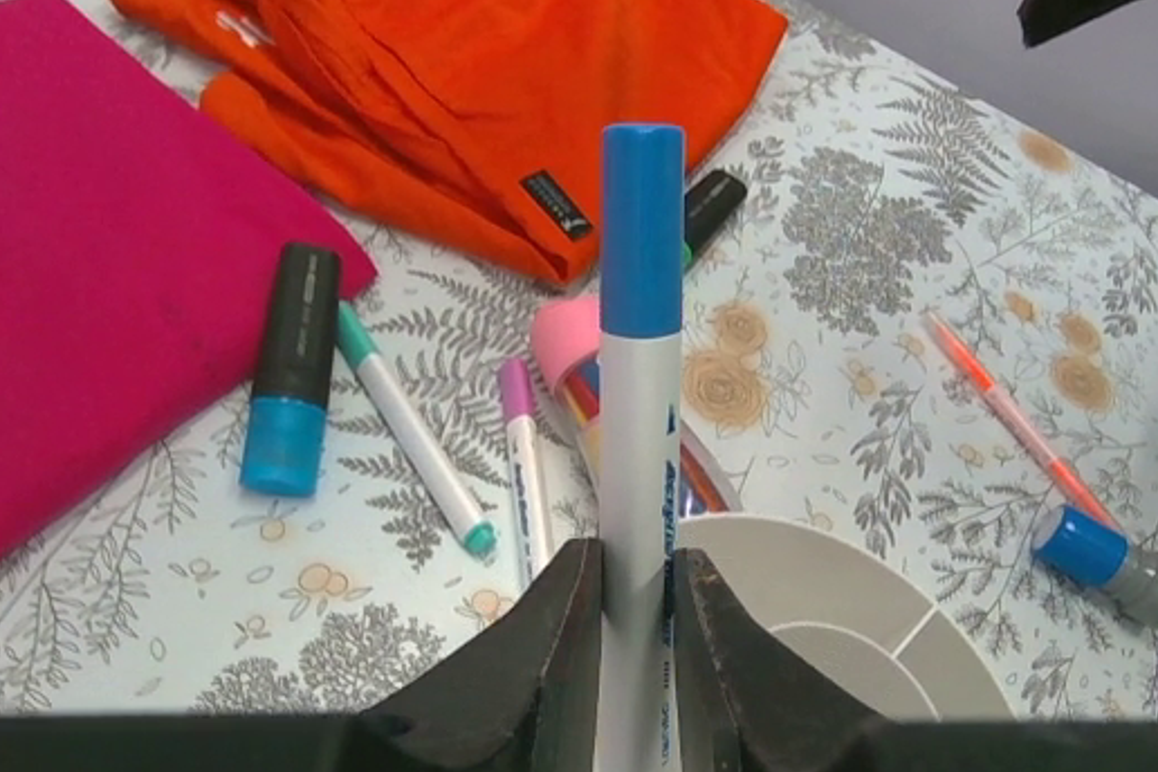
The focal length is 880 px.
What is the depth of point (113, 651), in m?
0.28
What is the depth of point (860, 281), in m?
0.48
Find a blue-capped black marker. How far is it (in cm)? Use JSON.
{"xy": [288, 371], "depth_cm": 32.4}
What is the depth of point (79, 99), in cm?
36.6
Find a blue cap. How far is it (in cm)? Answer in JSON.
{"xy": [642, 236], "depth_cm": 12.7}
